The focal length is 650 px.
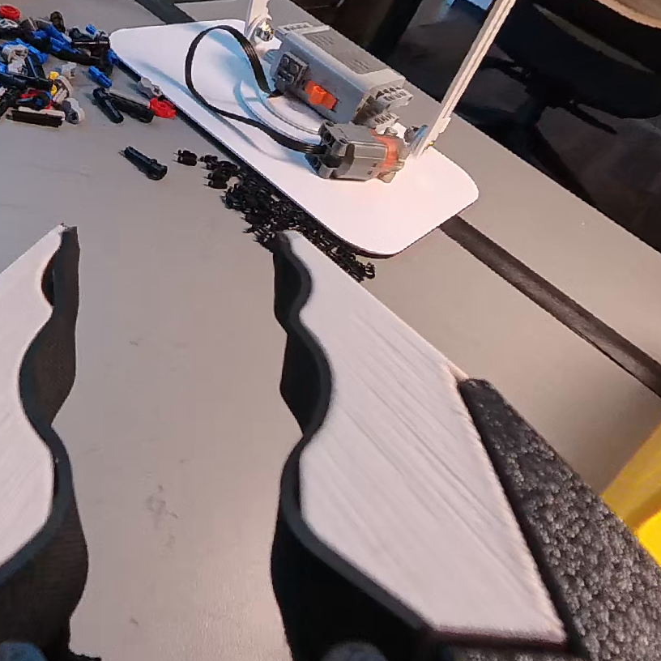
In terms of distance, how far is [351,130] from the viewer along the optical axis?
0.38 metres

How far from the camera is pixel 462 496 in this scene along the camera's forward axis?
0.270 ft

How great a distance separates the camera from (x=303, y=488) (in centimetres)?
7.9

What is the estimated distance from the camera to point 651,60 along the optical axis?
7.198ft

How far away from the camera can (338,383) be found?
0.10 meters

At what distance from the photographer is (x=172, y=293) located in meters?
0.27

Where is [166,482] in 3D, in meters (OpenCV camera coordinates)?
(-0.056, 0.049, 0.207)

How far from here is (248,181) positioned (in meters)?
0.35

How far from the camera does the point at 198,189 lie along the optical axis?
0.32 m

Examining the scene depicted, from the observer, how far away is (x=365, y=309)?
0.11 m
